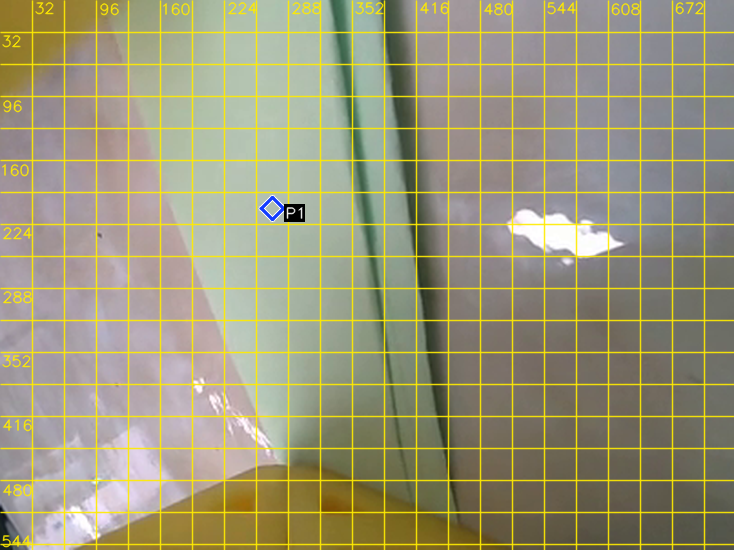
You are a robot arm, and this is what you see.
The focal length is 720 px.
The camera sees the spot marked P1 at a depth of 0.079 meters.
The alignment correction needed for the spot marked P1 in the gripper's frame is 0.003 meters left and 0.041 meters up.
